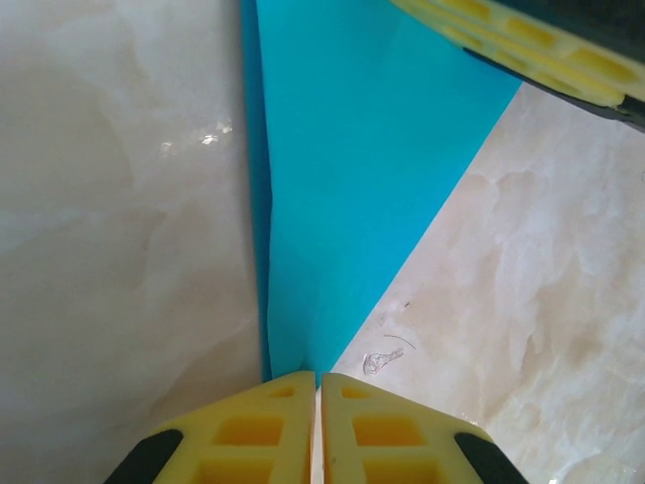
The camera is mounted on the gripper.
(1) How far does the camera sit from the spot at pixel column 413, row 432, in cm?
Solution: ~6.7 cm
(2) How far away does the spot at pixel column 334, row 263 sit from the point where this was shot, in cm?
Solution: ~9.4 cm
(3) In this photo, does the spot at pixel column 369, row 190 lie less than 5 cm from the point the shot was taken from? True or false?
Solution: false
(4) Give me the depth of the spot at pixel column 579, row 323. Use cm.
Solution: ~16.4 cm
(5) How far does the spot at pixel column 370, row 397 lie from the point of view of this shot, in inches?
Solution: ~3.0 in
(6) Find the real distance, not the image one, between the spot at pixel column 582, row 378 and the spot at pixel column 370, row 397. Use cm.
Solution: ~15.1 cm
